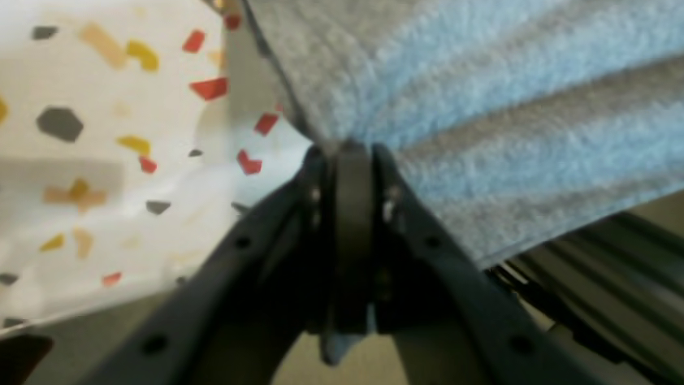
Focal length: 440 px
(1) I want to know how far the spot at (101, 114) is from the camera. [inches] Tell me briefly.
Solution: It's roughly 6.8 in from the lens.
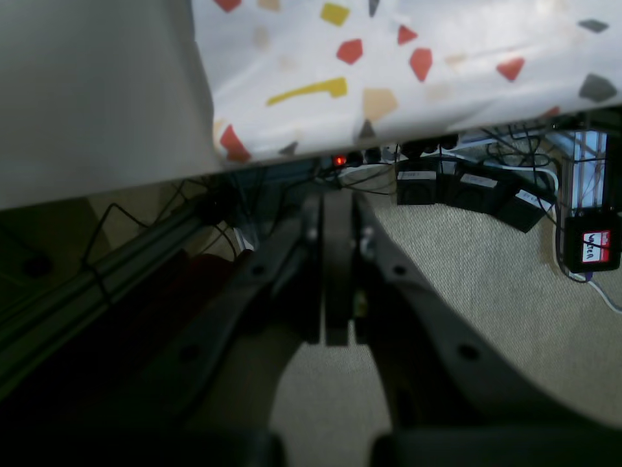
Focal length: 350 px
(2) I want to know how far the spot at (101, 53) is from the camera. [inches] Tell me briefly.
Solution: It's roughly 6.0 in from the lens.
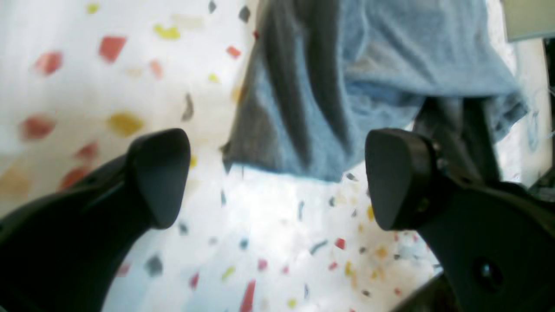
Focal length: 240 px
(3) I want to know how far the crumpled heather-grey knit t-shirt at pixel (368, 82) is from the camera. [inches] Tell me briefly.
Solution: It's roughly 7.5 in from the lens.
